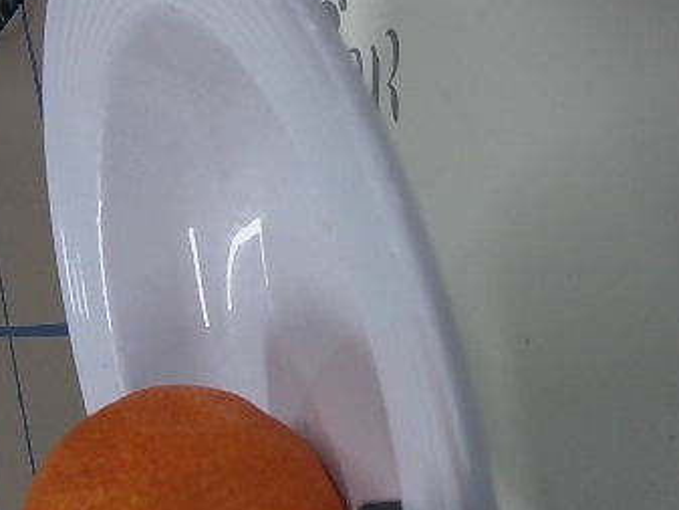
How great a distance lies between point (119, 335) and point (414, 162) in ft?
0.352

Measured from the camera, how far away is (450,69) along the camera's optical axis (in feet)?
0.918

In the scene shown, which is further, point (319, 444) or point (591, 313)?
point (591, 313)

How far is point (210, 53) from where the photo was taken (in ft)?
0.634

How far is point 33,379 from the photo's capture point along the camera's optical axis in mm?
812

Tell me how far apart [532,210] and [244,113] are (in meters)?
0.096

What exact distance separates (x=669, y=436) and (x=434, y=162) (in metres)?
0.110

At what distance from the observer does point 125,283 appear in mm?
260

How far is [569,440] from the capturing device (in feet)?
0.865

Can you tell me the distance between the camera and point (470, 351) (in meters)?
0.295

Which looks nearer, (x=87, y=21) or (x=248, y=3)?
(x=248, y=3)

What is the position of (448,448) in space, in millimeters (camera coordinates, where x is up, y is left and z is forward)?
(-24, -14, 118)

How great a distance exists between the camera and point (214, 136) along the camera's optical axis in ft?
0.714

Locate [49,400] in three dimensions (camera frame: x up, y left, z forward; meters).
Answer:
(-0.119, 0.237, 0.775)

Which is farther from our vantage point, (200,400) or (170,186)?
(170,186)

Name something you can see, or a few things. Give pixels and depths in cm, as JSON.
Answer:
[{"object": "round plate", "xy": [214, 246], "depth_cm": 24.3}]

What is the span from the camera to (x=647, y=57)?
0.715 ft

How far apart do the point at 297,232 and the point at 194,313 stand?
57 mm
